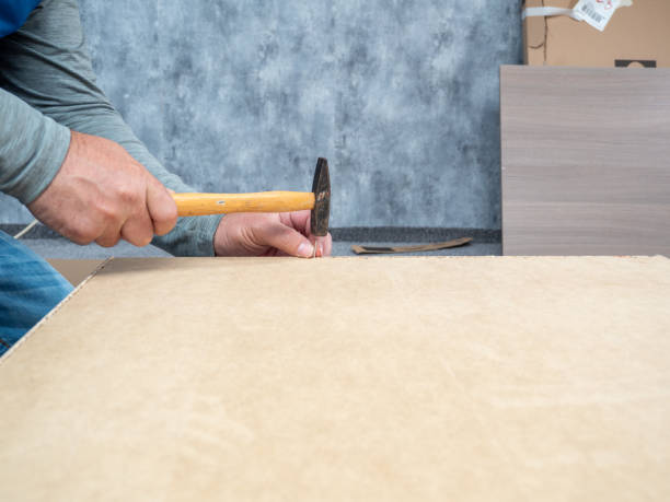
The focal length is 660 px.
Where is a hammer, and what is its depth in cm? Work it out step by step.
Location: (266, 201)
Opposite edges: (176, 205), (330, 199)
Size in pixels = √((330 - 176)² + (205 - 199)²) = 154 px
Real size ≈ 19.0 cm
Depth = focal length · real size / size in pixels = 660 · 19.0 / 154 = 81.4 cm
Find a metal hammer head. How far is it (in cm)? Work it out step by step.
Location: (321, 199)
Opposite edges: (320, 236), (322, 159)
Size in pixels = √((322 - 320)² + (236 - 159)²) = 77 px
Real size ≈ 10.0 cm
Depth = focal length · real size / size in pixels = 660 · 10.0 / 77 = 85.7 cm
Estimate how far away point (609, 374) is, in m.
0.52
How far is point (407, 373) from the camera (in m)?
0.52
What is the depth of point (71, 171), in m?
0.72
